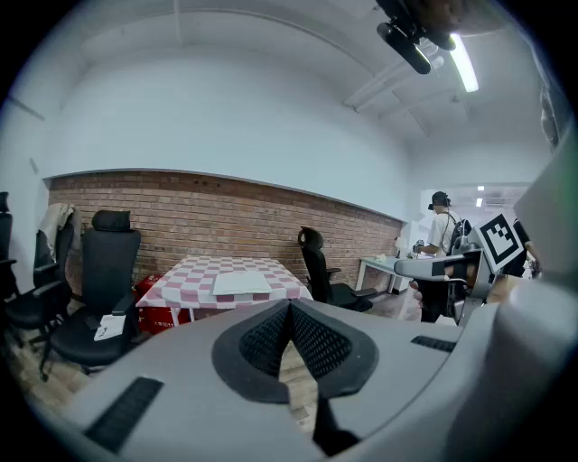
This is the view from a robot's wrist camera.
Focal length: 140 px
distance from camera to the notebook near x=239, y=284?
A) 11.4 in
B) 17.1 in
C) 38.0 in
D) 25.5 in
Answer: D
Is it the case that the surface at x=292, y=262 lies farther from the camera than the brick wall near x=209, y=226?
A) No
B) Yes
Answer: B
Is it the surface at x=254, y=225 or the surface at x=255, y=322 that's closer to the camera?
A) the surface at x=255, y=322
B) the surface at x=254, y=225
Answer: A
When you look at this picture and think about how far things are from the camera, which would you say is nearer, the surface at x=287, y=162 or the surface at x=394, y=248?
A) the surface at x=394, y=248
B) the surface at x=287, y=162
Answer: B
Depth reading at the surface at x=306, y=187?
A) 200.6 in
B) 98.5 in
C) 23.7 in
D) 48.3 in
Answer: D
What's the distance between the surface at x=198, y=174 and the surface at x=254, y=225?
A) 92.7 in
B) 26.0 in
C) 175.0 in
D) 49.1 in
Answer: B
